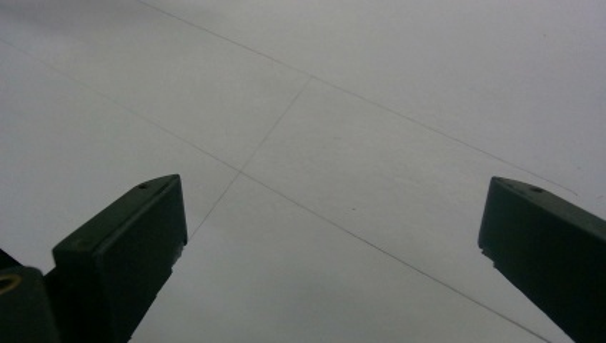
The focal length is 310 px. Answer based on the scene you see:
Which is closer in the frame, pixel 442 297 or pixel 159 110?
pixel 442 297

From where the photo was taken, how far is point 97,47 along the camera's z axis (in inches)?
9.70

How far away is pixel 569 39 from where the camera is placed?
0.25 m

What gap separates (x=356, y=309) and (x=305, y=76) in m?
0.16

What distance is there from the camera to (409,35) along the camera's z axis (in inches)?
9.92

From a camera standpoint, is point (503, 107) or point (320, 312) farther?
point (503, 107)

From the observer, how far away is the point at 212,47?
0.25 m

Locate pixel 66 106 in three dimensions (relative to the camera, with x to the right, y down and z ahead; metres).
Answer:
(-0.169, -0.046, 0.221)

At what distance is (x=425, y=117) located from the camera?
0.709ft

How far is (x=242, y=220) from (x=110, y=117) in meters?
0.12

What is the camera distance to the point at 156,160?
201mm

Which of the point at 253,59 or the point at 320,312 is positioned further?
the point at 253,59

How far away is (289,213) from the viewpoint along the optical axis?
18.6 cm

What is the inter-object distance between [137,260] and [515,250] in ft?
0.31

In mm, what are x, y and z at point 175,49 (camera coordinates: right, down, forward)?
(-101, -97, 245)

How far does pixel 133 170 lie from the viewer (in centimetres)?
19.8

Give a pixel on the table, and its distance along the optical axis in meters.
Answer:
(336,177), 0.196 meters
